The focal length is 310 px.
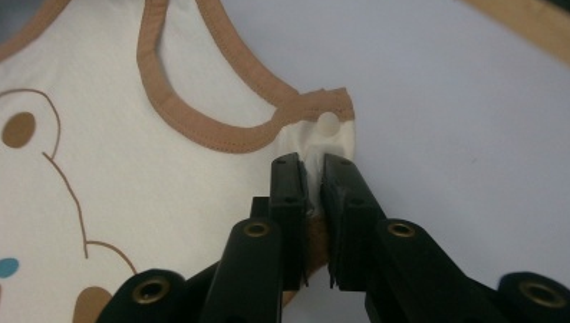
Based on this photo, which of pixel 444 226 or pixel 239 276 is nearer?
pixel 239 276

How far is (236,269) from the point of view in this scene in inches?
2.31

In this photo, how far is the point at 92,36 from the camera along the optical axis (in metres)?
0.166

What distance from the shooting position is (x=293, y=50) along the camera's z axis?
0.239 metres

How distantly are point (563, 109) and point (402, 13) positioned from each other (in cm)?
13.6

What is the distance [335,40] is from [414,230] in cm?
20.6

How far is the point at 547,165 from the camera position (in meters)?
0.192

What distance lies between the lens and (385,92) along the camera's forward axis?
21.9 centimetres

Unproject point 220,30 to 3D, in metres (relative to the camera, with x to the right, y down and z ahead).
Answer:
(-0.032, -0.064, 0.152)

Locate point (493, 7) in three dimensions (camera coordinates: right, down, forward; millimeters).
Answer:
(202, -149, 306)

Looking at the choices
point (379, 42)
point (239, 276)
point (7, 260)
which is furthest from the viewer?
point (379, 42)

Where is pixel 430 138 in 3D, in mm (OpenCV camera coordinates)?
(92, -15, 201)

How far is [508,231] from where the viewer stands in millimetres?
171

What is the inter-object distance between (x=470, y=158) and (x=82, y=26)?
237mm

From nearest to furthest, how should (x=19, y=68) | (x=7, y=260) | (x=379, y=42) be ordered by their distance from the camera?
(x=7, y=260), (x=19, y=68), (x=379, y=42)

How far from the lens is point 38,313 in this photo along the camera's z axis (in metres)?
0.107

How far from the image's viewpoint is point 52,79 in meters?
0.163

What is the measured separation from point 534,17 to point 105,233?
39.1cm

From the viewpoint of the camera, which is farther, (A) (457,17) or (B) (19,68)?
(A) (457,17)

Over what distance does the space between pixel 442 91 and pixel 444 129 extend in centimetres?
3.4

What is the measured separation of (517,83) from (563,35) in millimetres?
121

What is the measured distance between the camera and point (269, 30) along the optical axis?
250mm

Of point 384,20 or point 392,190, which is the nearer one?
point 392,190
